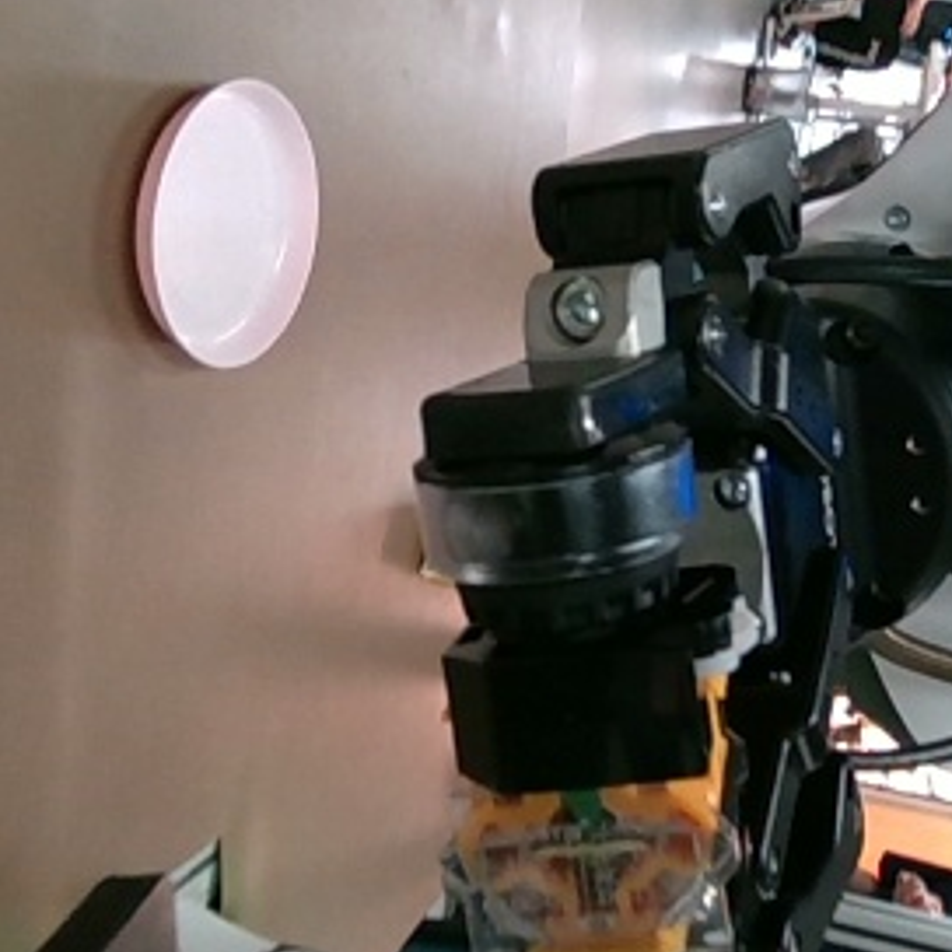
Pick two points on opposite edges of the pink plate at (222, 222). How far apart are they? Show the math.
Real span ~ 18.4 cm
Opposite edges: (227, 82), (227, 369)
Apparent span = 369 - 82 = 287 px
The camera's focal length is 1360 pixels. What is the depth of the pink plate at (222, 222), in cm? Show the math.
Distance from the camera = focal length * real span / apparent span = 1360 * 18.4 / 287 = 87.2 cm
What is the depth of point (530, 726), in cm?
14.8
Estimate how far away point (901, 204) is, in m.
0.28
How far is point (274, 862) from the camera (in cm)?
108.0
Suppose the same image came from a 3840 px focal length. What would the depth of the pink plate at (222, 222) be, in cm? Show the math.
Distance from the camera = focal length * real span / apparent span = 3840 * 18.4 / 287 = 246.2 cm
